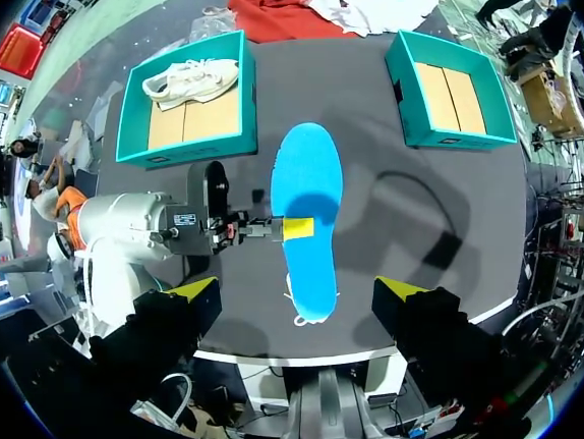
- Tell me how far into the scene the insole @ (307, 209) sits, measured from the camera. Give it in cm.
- 25.7 centimetres or so.
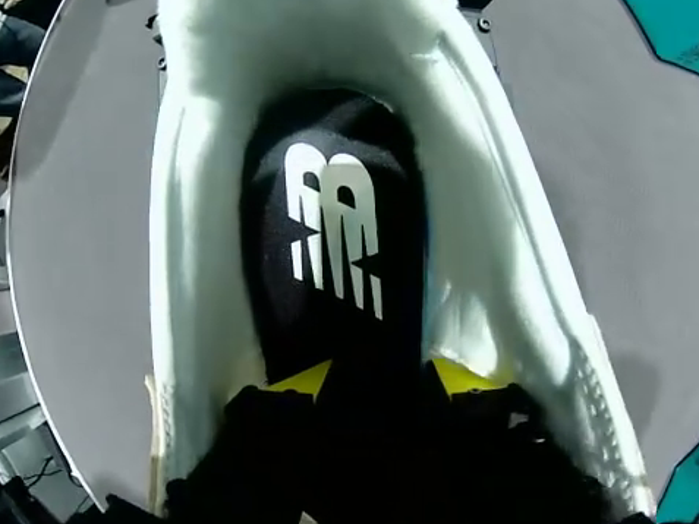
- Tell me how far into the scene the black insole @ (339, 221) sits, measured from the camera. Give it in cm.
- 9.8 centimetres or so.
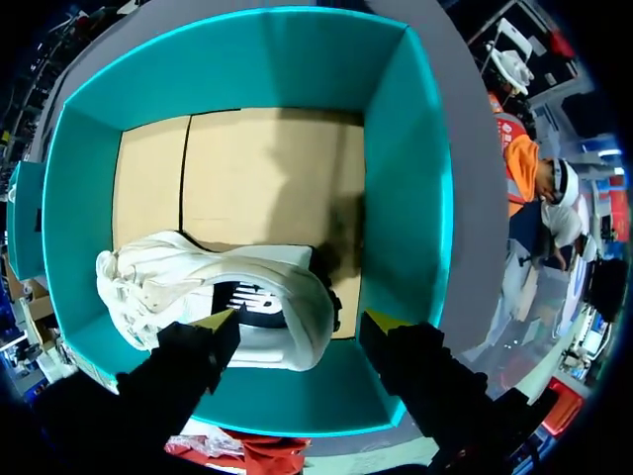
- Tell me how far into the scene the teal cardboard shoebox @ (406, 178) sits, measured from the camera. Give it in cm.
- 12.9 centimetres or so.
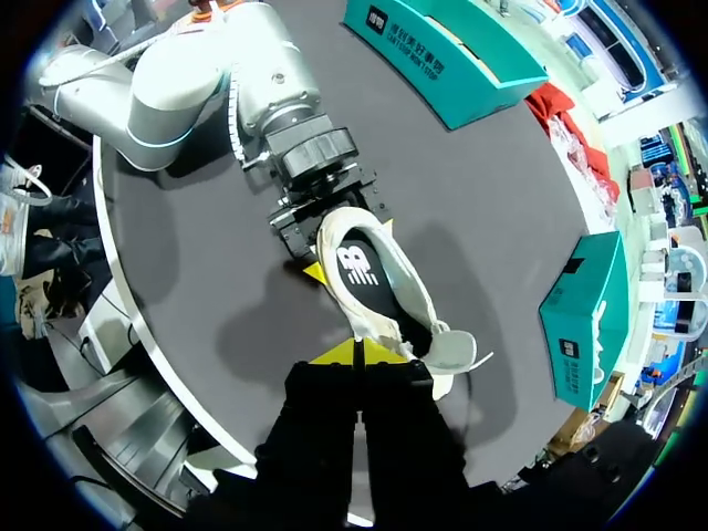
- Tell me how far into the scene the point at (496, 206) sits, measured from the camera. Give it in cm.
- 36.5 centimetres or so.
